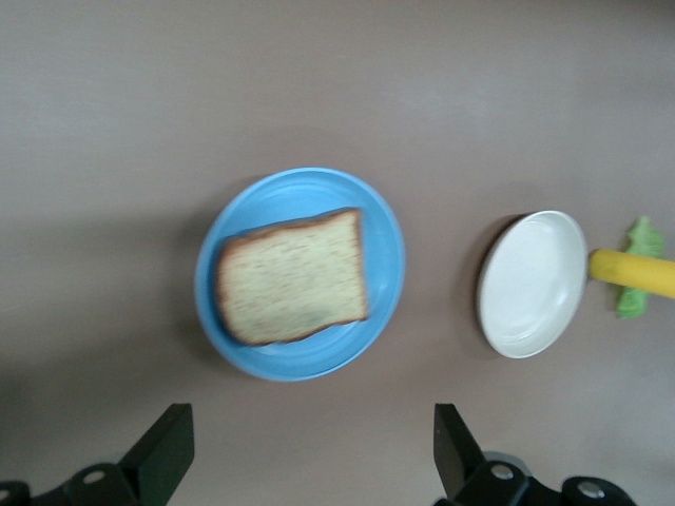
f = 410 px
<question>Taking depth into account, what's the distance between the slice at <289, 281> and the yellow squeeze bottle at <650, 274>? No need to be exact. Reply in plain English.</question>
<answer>48 centimetres</answer>
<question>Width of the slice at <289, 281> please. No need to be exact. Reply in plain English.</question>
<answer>roughly 14 centimetres</answer>
